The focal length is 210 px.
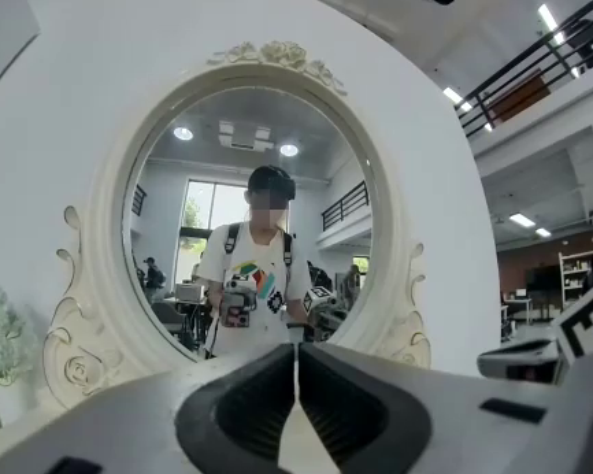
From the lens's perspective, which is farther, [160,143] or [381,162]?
[381,162]

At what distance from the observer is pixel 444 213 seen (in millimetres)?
484

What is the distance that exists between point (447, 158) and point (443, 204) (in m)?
0.234

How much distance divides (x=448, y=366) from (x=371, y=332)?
296 millimetres

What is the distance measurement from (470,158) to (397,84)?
462mm

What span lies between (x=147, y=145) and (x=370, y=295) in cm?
46.4

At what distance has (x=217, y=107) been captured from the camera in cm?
36.4

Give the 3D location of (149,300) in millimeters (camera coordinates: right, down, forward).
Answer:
(-208, 91, 249)

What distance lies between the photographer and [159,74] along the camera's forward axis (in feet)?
0.959

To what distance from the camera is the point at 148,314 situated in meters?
0.240

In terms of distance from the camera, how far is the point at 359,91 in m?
0.469

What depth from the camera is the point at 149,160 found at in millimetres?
296

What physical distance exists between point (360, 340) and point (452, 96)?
6.234 metres

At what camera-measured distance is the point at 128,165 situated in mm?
253

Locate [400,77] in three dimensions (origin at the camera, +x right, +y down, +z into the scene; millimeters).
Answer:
(404, -617, 634)

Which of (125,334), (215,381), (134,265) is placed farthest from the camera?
(134,265)

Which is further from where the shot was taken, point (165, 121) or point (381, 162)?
point (381, 162)

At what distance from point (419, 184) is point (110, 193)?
2.016 feet

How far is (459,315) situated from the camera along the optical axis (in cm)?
42.8

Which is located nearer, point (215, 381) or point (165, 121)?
point (215, 381)

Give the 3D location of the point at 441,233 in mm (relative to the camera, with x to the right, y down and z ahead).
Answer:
(361, -9, 455)

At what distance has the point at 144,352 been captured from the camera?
203 millimetres

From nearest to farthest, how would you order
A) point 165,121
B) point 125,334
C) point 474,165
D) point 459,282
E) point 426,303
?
point 125,334, point 165,121, point 426,303, point 459,282, point 474,165
